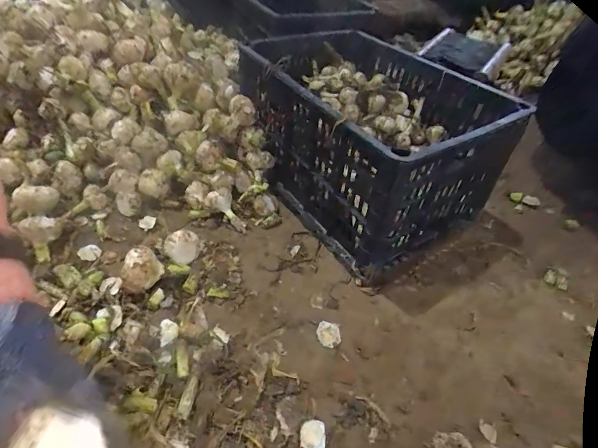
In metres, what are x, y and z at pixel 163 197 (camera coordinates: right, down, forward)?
(-0.250, -0.049, 0.657)

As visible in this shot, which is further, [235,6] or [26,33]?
[235,6]

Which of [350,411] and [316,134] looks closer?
[350,411]

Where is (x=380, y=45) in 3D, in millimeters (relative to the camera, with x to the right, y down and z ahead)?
(168, -367, 735)

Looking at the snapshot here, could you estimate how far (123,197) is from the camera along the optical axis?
629 millimetres

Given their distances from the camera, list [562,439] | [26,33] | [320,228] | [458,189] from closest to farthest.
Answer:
[562,439], [458,189], [320,228], [26,33]

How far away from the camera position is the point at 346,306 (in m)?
0.543

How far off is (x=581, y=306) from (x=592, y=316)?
0.061 ft

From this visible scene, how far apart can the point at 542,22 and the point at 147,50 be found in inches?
54.74

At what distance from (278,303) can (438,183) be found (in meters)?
0.293

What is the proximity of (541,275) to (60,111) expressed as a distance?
2.977ft

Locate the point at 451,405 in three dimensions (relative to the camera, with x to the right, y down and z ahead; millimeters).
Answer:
(191, 228, 449)

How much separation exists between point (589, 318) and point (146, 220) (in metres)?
0.740

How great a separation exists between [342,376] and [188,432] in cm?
19.6

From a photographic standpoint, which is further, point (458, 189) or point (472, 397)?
point (458, 189)

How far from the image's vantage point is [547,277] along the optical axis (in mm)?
598

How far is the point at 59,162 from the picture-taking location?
661 mm

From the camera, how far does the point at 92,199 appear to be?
0.642 metres

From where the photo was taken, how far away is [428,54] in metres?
0.916

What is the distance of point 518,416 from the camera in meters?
0.442

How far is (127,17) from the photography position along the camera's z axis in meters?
0.783

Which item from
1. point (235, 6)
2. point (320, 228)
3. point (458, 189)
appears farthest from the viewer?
point (235, 6)

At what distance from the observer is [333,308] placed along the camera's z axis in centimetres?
54.3
